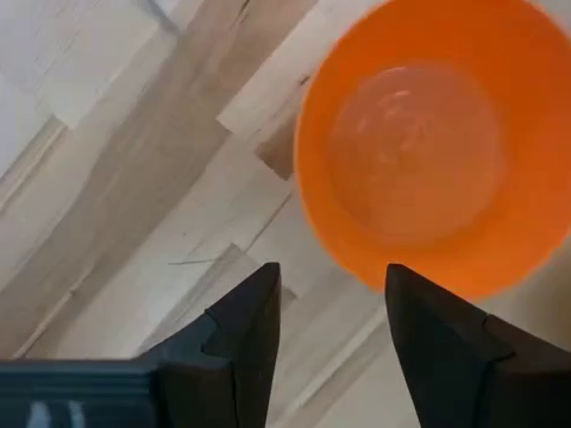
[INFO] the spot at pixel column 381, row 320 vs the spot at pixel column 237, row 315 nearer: the spot at pixel column 237, row 315
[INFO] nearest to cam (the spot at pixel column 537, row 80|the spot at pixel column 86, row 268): the spot at pixel column 537, row 80
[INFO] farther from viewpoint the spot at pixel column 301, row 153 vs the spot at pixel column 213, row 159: the spot at pixel column 213, row 159
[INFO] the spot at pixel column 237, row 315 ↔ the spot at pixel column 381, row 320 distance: 14.6 centimeters
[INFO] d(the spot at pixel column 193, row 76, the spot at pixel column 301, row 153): 6.8 centimeters
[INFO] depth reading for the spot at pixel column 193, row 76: 17.5 centimeters
